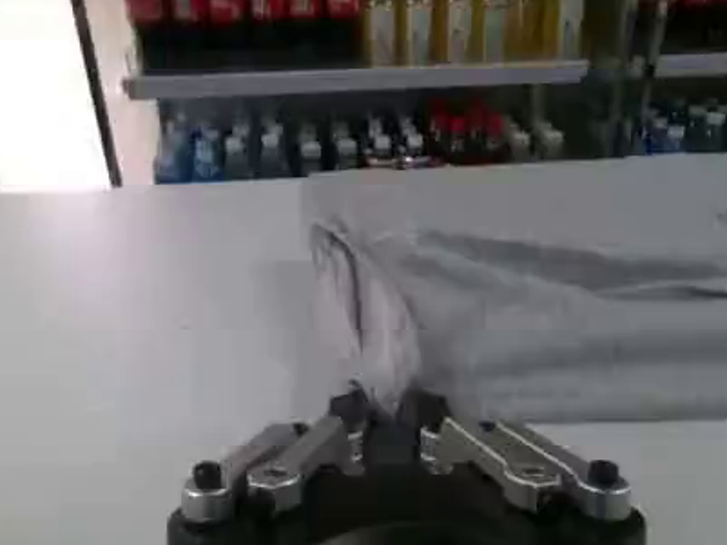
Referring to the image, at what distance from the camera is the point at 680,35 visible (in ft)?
3.741

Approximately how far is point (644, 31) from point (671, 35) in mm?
129

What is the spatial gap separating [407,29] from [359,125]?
20.6 centimetres

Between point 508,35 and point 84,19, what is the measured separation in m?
0.754

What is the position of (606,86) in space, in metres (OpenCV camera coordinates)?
(0.463, -0.357, 1.143)

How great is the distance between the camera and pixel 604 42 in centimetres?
112.7

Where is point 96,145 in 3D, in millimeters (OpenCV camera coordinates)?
(-815, -388, 1801)

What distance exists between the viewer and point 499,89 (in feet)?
4.073

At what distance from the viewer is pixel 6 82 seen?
5.520 feet

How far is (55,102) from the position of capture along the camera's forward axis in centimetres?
172.3

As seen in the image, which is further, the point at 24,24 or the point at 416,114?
the point at 24,24

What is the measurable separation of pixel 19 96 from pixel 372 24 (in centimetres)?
119.8

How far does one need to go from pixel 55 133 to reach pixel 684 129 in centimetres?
168.3

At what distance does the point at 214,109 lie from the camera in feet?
3.975

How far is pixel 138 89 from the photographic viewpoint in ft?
3.522

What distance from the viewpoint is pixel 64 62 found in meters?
1.668

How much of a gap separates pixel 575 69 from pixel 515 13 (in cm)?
16.9

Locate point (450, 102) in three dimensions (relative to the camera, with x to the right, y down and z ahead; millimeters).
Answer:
(176, -347, 1216)

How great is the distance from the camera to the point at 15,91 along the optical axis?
1699 mm
